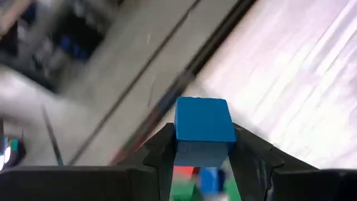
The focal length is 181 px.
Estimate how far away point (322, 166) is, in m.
0.194
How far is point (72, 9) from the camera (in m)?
2.209
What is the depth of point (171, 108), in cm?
32.8
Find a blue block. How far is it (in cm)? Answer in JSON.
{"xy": [204, 125], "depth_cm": 9.0}
